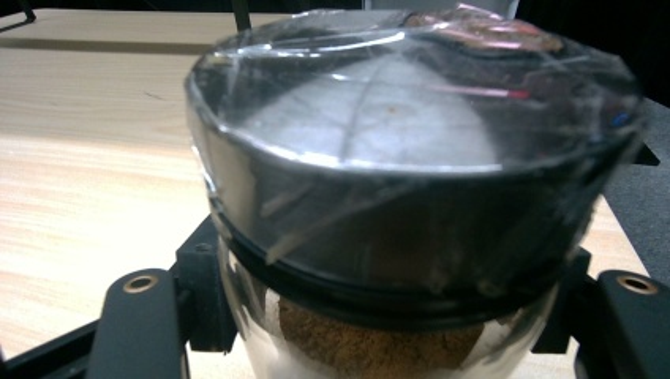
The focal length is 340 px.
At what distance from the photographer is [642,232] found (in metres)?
0.869

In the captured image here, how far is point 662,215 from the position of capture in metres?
0.911

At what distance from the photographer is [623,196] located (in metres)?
0.970

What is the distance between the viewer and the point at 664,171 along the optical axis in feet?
3.446

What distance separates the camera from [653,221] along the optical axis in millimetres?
896

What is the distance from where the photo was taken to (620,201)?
0.956 metres
